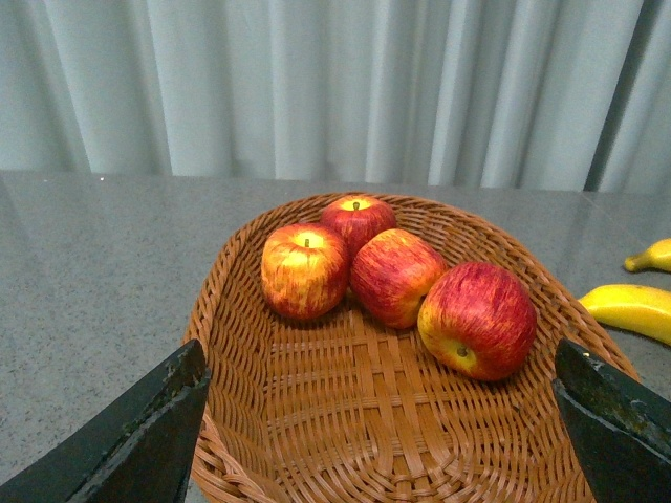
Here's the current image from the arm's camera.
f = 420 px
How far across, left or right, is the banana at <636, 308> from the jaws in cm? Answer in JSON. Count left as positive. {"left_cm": -23.6}
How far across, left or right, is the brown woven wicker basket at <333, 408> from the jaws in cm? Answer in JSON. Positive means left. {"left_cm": 1.0}
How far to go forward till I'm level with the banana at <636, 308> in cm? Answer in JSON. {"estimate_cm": 19.3}
